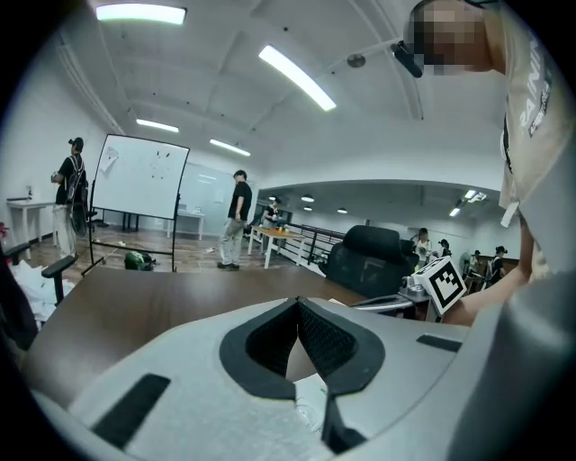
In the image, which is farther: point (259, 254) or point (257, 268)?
point (259, 254)

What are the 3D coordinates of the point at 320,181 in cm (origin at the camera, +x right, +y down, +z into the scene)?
(67.8, -117.5, 307.6)

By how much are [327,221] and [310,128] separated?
3.340 m

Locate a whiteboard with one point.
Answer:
[140,180]

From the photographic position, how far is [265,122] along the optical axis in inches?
124.76

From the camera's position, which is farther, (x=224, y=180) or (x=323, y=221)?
(x=323, y=221)

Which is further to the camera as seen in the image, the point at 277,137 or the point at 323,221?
the point at 323,221

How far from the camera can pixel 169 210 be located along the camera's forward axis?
1.277 metres

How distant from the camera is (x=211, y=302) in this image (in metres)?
0.395

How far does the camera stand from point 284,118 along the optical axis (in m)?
2.899

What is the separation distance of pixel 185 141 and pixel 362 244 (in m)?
5.412

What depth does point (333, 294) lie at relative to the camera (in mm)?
648

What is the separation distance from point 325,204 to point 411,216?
124.21 inches

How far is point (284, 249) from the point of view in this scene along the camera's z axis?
13.025 feet

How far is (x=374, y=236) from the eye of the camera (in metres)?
0.701

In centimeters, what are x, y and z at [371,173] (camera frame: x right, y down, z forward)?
(146.8, -107.5, 221.6)

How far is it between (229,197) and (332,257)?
15.329ft

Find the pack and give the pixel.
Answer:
[310, 395]

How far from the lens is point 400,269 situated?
0.594 meters
